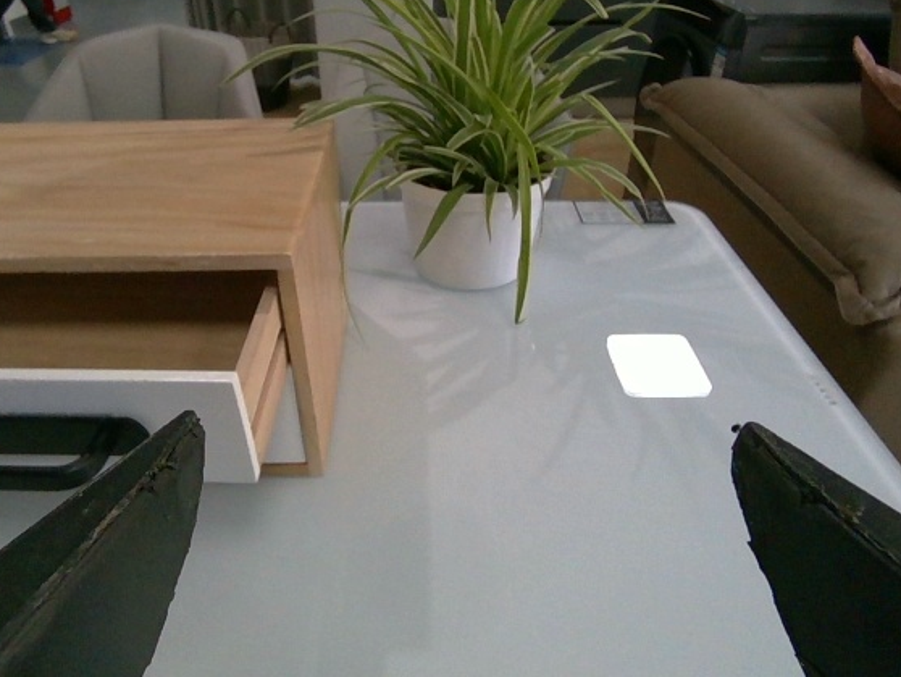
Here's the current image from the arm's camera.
sideways move to the drawer at (x=110, y=411): left: 16.9 cm
fingertips to the drawer at (x=110, y=411) along approach axis: 18.5 cm
